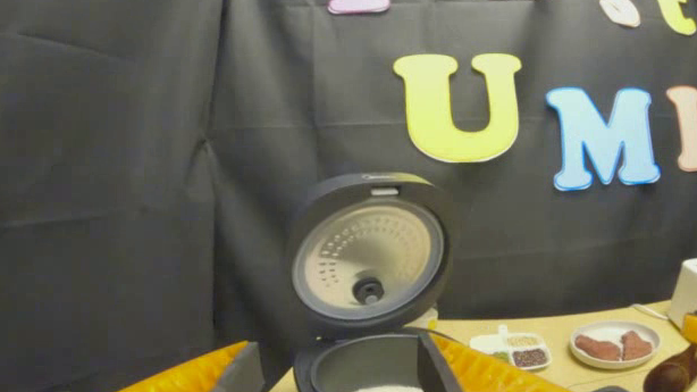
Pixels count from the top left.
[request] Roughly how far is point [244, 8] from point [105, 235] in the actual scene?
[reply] 85.7 centimetres
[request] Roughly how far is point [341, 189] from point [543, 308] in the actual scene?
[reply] 83.1 centimetres
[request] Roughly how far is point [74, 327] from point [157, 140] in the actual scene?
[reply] 54.5 centimetres
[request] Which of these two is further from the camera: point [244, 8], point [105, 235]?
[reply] point [244, 8]
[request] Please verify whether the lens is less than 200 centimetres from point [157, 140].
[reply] yes
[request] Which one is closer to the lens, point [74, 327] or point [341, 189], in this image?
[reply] point [341, 189]
